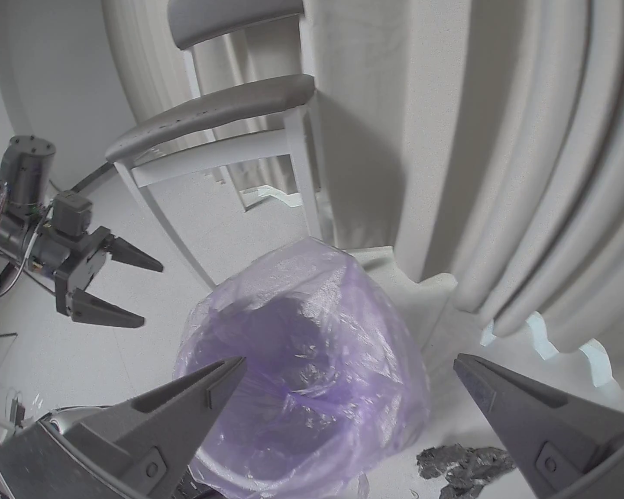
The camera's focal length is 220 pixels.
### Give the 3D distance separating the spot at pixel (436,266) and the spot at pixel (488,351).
9 inches

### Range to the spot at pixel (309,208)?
16 inches

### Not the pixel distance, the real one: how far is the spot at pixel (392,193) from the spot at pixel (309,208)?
8 inches

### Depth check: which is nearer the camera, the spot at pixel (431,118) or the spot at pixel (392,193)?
the spot at pixel (431,118)

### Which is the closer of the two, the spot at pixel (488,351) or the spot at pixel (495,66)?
the spot at pixel (495,66)

